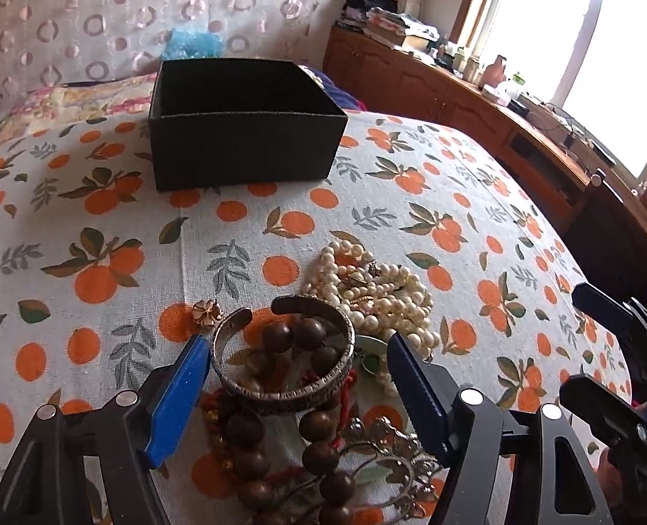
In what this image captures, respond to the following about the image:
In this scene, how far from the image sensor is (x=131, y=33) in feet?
3.69

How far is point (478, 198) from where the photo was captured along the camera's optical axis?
0.954 feet

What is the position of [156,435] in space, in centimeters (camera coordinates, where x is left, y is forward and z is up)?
(4.2, 6.0, -4.5)

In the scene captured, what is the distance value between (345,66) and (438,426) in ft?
7.19

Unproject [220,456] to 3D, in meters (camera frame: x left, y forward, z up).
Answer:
(0.041, 0.100, -0.080)

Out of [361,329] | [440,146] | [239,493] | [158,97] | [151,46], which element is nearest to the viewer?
[239,493]

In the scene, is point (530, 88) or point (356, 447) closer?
point (356, 447)

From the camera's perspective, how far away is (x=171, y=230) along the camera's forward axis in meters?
0.16

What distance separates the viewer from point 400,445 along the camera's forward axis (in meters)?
0.10

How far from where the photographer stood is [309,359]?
12.0 cm

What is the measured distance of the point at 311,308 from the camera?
14.0cm

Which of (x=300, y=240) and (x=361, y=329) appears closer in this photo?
(x=361, y=329)

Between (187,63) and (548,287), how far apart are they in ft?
1.30

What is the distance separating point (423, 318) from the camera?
15.4 cm

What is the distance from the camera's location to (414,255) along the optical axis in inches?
8.05

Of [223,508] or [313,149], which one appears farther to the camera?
[313,149]

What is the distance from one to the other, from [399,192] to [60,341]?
0.26m

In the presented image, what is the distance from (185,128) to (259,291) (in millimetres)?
102

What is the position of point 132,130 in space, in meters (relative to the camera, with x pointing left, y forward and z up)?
(0.168, 0.211, 0.118)

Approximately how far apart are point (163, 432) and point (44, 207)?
0.19m

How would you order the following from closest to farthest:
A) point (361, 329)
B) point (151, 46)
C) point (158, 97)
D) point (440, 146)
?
point (361, 329) < point (158, 97) < point (440, 146) < point (151, 46)

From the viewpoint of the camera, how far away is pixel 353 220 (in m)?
0.21

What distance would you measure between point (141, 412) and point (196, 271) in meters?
0.10
